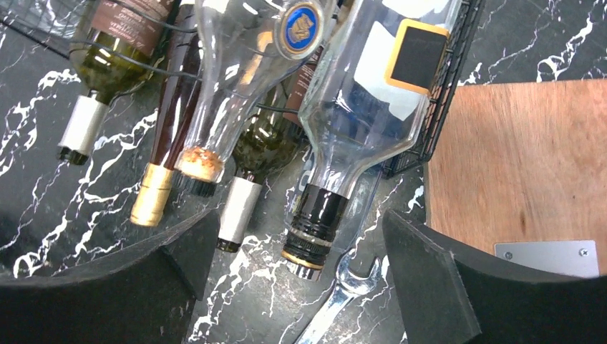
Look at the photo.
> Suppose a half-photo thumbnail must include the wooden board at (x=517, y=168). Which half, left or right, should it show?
Right.
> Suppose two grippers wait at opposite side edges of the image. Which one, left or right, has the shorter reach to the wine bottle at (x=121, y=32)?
Left.
